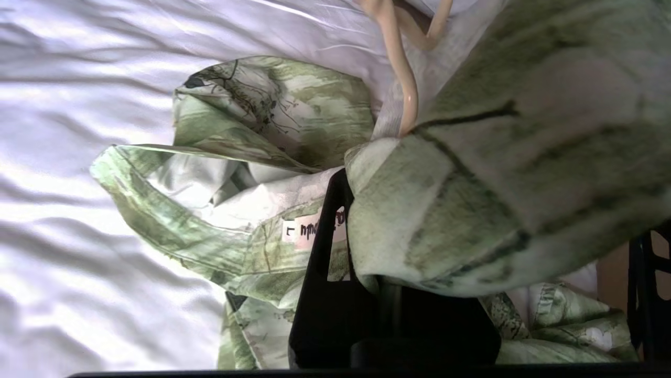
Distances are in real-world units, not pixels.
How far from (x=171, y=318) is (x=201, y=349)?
3.2cm

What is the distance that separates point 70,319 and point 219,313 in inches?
3.84

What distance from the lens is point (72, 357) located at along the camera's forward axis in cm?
22.2

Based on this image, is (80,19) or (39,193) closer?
(39,193)

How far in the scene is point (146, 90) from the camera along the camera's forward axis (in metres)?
0.315

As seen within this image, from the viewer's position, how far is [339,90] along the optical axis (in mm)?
322

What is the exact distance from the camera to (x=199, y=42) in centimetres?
36.1

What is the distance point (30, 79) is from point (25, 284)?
0.592 feet

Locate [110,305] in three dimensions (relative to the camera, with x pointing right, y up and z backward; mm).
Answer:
(-159, -80, -239)

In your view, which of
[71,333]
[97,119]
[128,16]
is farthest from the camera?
[128,16]

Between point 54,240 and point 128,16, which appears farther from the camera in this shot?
point 128,16

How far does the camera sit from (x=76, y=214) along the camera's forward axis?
26.1 centimetres

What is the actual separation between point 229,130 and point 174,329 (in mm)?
146

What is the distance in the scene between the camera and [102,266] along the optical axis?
24.9cm

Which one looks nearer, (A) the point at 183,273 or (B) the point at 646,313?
(A) the point at 183,273

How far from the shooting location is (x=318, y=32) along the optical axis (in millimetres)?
407

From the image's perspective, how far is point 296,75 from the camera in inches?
12.30

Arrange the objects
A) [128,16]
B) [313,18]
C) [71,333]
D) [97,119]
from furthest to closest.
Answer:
[313,18], [128,16], [97,119], [71,333]

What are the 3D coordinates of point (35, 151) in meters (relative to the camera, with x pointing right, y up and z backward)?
(-0.240, 0.033, -0.271)

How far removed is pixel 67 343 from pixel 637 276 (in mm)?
514

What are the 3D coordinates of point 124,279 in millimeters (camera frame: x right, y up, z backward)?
(-154, -64, -248)

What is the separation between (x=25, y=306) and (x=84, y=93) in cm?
18.0

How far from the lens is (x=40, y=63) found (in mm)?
305
